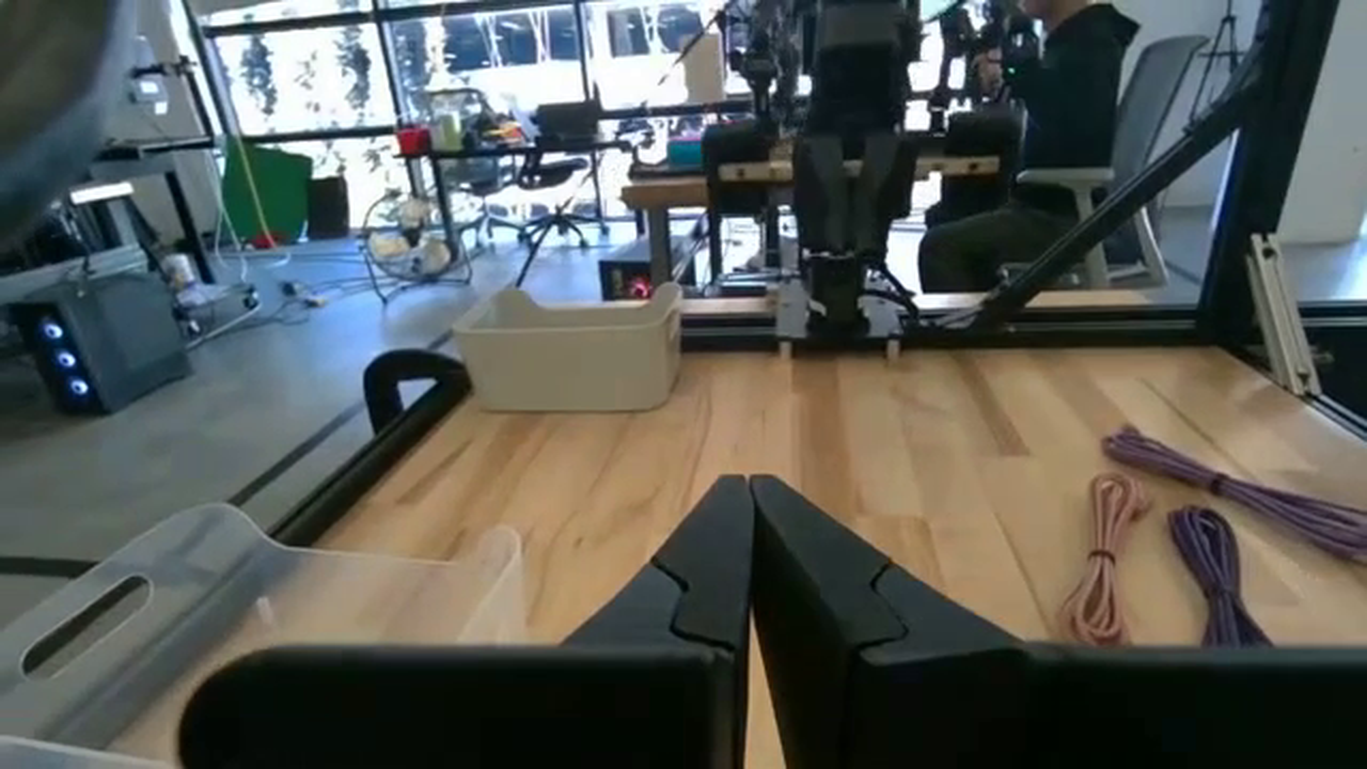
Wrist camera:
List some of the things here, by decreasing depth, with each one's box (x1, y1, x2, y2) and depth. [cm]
white fan: [363, 192, 453, 282]; 394.2 cm
green board: [222, 141, 314, 244]; 372.7 cm
office chair: [442, 158, 528, 248]; 371.4 cm
office chair: [517, 154, 600, 248]; 361.8 cm
black computer tower: [11, 273, 190, 414]; 269.4 cm
black computer tower: [598, 237, 696, 301]; 247.6 cm
beige plastic bin: [455, 284, 681, 412]; 60.3 cm
wooden workbench: [320, 348, 1367, 645]; 49.7 cm
purple cord bundle: [1168, 506, 1273, 647]; 39.8 cm
pink cord bundle: [1062, 474, 1149, 647]; 36.1 cm
clear plastic bin: [0, 504, 525, 769]; 31.9 cm

